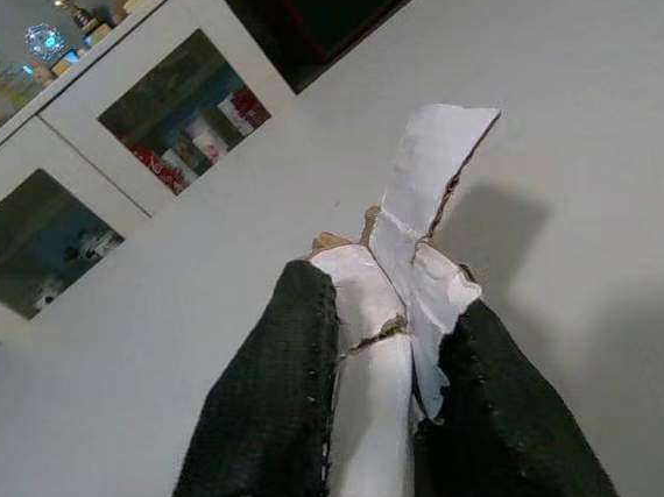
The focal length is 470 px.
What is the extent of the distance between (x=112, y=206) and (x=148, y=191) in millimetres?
70

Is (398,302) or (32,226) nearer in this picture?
(398,302)

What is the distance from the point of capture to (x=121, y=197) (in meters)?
0.864

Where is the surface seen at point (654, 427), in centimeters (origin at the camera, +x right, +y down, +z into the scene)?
(5.0, 2.8, 7.1)

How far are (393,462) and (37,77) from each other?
1.179 m

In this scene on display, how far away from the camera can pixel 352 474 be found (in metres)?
0.064

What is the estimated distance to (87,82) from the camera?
2.527 ft

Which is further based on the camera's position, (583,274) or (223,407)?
(583,274)

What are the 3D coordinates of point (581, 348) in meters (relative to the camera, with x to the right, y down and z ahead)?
(0.045, 0.018, 0.084)

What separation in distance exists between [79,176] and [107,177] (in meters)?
0.045

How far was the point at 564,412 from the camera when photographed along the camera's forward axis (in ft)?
0.214

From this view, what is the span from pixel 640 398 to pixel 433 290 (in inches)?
1.47

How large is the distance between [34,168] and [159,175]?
20.1cm

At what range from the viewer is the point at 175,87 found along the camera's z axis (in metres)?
0.858

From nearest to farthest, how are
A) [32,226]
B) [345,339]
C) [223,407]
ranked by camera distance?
[223,407]
[345,339]
[32,226]

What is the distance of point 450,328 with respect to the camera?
0.255 feet

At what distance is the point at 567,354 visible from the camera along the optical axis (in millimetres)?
83

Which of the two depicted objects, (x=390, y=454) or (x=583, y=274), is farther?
(x=583, y=274)

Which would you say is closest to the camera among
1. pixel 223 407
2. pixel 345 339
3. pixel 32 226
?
pixel 223 407

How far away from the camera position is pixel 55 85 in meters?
0.758

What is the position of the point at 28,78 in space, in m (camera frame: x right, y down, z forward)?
(-0.635, -0.357, 0.984)

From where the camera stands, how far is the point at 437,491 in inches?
2.70

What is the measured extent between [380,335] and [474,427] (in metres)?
0.027
